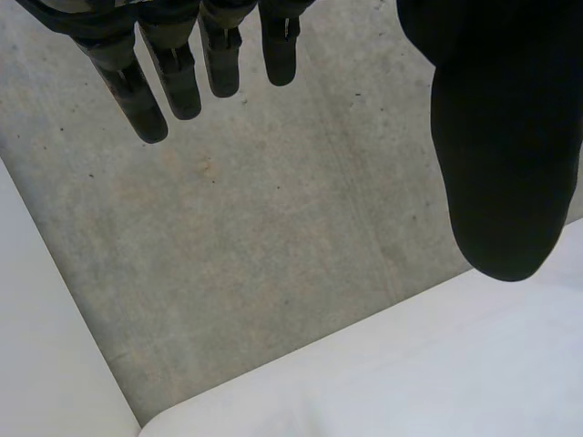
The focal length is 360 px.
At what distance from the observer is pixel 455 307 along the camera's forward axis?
645mm

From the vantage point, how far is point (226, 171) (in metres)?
0.676

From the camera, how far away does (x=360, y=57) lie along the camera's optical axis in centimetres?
68.8

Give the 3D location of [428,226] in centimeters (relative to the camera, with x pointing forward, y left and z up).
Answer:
(74.2, -28.3, -1.0)

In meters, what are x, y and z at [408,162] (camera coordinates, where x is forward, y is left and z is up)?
(0.722, -0.235, 0.120)

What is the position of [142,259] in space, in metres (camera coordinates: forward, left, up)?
(0.673, 0.283, -0.073)

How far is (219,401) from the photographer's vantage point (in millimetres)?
658

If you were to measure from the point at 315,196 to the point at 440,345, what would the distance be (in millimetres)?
341

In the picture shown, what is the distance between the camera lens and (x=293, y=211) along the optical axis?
70.1 centimetres

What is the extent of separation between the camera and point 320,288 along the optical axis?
72.4cm

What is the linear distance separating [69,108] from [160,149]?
6.74 inches

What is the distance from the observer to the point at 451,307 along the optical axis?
2.140 feet

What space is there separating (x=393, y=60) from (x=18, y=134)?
0.706 m

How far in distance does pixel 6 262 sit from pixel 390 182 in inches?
26.56

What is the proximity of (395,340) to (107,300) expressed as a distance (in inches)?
21.13

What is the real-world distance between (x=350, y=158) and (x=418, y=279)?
292 millimetres

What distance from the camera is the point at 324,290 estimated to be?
0.725 m

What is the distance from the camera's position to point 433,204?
73.9cm
